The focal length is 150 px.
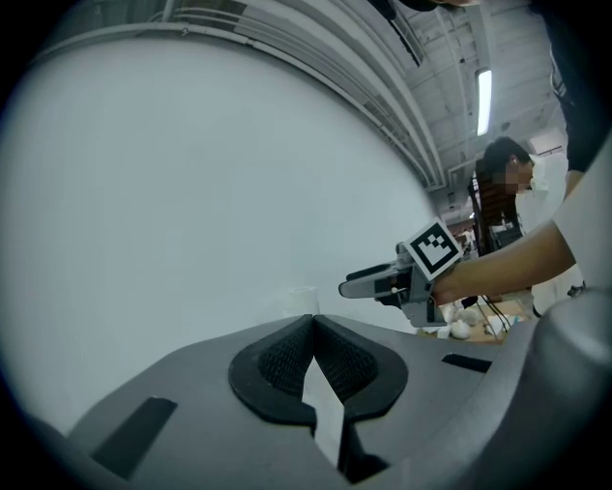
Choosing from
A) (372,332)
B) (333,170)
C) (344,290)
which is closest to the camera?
(372,332)

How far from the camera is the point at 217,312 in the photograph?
0.240m

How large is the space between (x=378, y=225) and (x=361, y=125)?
1.064m

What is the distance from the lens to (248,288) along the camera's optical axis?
28.8cm

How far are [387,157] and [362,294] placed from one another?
1551 millimetres

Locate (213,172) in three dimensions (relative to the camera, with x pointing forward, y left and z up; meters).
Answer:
(0.291, 0.220, 0.172)

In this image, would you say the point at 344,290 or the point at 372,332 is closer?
the point at 372,332

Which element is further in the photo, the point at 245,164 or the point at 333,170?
the point at 333,170

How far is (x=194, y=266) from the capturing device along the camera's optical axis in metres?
0.237

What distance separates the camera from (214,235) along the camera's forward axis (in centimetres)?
27.1

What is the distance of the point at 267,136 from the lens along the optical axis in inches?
16.20

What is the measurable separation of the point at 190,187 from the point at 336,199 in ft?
1.526

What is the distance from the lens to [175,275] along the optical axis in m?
0.212

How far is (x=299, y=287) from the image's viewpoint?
356 mm

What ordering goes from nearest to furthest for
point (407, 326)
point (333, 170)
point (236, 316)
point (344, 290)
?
point (344, 290) < point (236, 316) < point (333, 170) < point (407, 326)

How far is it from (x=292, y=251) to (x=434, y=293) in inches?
12.07

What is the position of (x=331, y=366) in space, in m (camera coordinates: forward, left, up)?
(0.082, -0.017, -0.084)

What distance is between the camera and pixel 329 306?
0.393 metres

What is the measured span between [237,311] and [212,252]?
0.128 m

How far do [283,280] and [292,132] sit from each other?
54.8 centimetres

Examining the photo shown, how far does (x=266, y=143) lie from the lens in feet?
1.320

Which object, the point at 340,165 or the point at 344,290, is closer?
the point at 344,290

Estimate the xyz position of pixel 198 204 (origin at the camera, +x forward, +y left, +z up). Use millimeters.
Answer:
(262, 226, 85)
